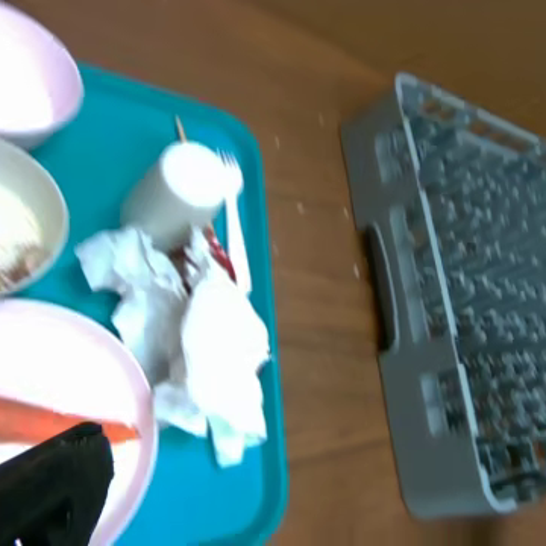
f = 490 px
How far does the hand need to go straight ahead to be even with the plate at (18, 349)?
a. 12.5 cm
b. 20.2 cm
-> b
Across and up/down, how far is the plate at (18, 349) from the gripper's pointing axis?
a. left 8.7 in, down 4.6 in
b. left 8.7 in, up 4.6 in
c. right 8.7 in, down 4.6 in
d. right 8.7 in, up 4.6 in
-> a
